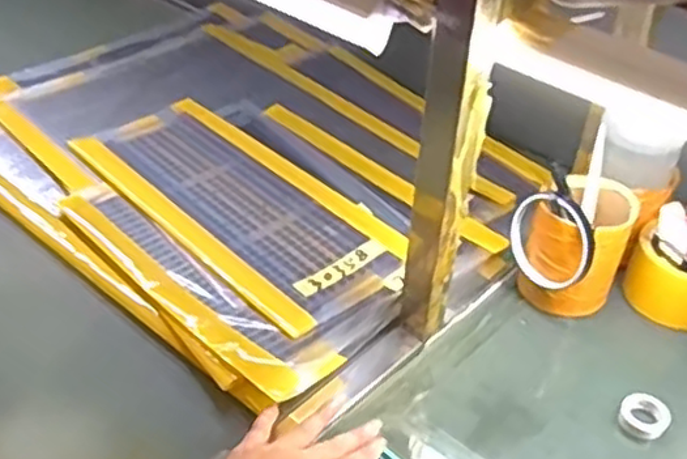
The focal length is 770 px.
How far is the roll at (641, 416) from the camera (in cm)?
61.9
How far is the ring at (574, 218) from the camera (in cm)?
66.4
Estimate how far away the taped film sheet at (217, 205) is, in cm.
80.7
